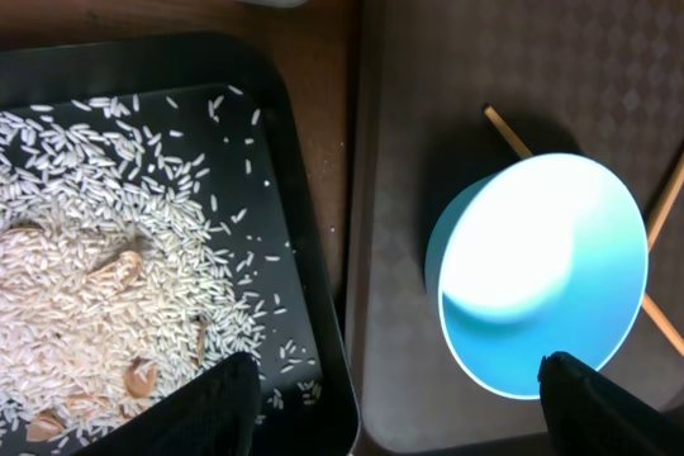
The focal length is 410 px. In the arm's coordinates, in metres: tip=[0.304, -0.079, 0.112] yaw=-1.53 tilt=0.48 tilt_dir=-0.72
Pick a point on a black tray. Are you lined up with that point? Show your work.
Black tray: at (313, 291)
Spot straight below the gripper: (325, 282)
Error right in the picture ≈ -0.002 m
Error up in the picture ≈ -0.010 m
Picture right, in the arm's axes = (cos(yaw), sin(yaw)) = (cos(-1.53), sin(-1.53)) = (0.041, -0.999)
Picture up, in the arm's axes = (-sin(yaw), cos(yaw)) = (0.999, 0.041)
Move = error right × picture right + error up × picture up = -0.002 × (0.041, -0.999) + (-0.010) × (0.999, 0.041) = (-0.010, 0.002) m
Goal = tip + move = (0.304, -0.079) + (-0.010, 0.002) = (0.294, -0.077) m
Distance to move = √((-0.010)² + 0.002²) = 0.010 m
Lined up (within 0.02 m)? 0.010 < 0.02, so yes
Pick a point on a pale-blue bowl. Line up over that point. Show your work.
Pale-blue bowl: at (537, 272)
Spot straight below the gripper: (325, 282)
Error right in the picture ≈ 0.127 m
Error up in the picture ≈ -0.008 m, ignoring height (the point only appears above the landing spot because of the viewpoint)
Picture right, in the arm's axes = (cos(yaw), sin(yaw)) = (cos(-1.53), sin(-1.53)) = (0.041, -0.999)
Picture up, in the arm's axes = (-sin(yaw), cos(yaw)) = (0.999, 0.041)
Move = error right × picture right + error up × picture up = 0.127 × (0.041, -0.999) + (-0.008) × (0.999, 0.041) = (-0.003, -0.127) m
Goal = tip + move = (0.304, -0.079) + (-0.003, -0.127) = (0.301, -0.206) m
Distance to move = √((-0.003)² + (-0.127)²) = 0.127 m
Lined up before the move (within 0.02 m)? 0.127 ≥ 0.02, so no
